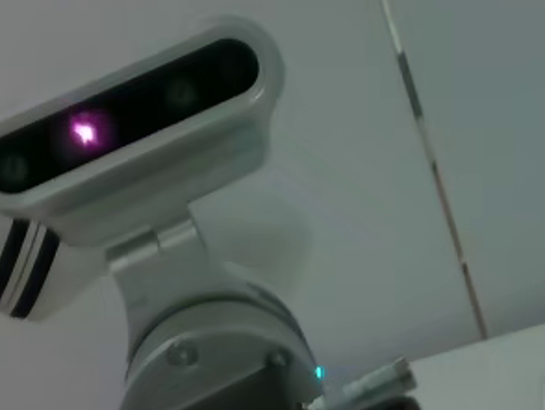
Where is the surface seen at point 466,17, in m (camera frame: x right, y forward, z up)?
(0.117, 0.674, 0.114)

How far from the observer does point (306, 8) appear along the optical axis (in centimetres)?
67.6

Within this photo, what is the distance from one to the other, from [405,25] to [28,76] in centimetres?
22.8

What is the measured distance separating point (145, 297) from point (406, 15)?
1.206 feet

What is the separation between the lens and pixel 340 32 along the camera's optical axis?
681mm

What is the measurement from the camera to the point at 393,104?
2.282 feet

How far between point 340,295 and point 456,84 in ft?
0.530

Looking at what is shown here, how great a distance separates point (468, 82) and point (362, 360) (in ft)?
0.670

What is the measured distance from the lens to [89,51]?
2.269ft

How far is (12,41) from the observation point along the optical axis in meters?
0.692

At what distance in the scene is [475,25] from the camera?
676mm

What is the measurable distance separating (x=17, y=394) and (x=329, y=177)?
0.850ft

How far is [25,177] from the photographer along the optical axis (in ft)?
1.046

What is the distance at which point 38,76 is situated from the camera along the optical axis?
2.294 ft

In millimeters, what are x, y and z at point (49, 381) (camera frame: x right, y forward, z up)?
(-148, 775, -118)

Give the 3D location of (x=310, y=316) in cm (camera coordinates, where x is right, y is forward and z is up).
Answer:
(2.5, 74.8, -7.4)

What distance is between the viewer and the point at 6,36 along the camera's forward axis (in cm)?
69.1

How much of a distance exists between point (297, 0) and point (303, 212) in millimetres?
136
